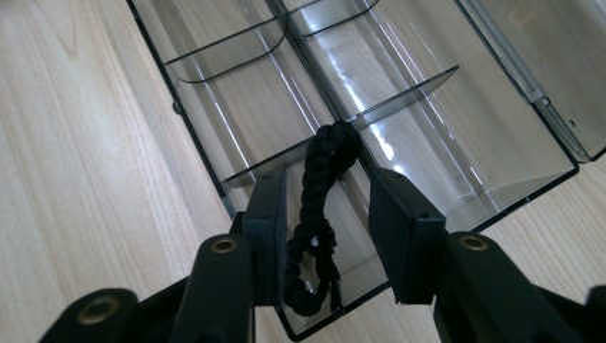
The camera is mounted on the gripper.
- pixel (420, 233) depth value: 0.071 m
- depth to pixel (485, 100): 0.174 m
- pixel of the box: (443, 135)
